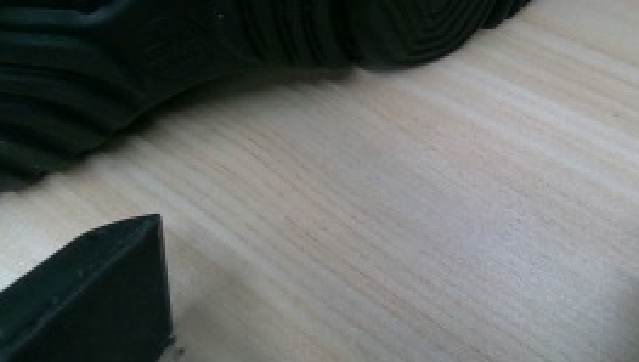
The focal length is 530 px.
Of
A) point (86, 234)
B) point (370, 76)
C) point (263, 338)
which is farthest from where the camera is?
point (370, 76)

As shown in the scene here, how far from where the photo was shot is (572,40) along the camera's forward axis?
123 mm

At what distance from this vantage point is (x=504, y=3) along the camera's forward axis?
11.9 centimetres

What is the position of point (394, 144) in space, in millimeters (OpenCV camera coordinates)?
(17, -8, 114)

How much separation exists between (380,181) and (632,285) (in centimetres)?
5.3

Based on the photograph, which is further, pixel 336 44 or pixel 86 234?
pixel 336 44

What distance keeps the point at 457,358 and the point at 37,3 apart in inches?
3.56

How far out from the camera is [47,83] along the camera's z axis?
9.3cm

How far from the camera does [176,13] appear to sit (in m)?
0.091

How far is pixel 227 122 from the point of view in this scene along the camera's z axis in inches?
4.75

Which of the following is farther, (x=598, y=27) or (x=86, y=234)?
(x=598, y=27)

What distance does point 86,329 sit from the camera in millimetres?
63

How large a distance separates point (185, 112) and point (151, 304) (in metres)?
0.055

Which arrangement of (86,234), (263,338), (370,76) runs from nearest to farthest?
(86,234) < (263,338) < (370,76)

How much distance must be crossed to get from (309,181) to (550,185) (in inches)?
1.98

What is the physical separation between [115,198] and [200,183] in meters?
0.018

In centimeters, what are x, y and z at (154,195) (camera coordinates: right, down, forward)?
(-3.4, 0.3, 11.4)

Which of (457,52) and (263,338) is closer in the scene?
(263,338)

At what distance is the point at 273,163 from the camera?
0.376ft

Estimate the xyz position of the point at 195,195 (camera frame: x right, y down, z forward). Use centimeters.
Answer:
(-2.5, 0.3, 11.3)

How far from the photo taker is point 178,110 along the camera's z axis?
123 millimetres

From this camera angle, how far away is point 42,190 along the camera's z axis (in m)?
0.117

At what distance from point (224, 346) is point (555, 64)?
9.5 cm
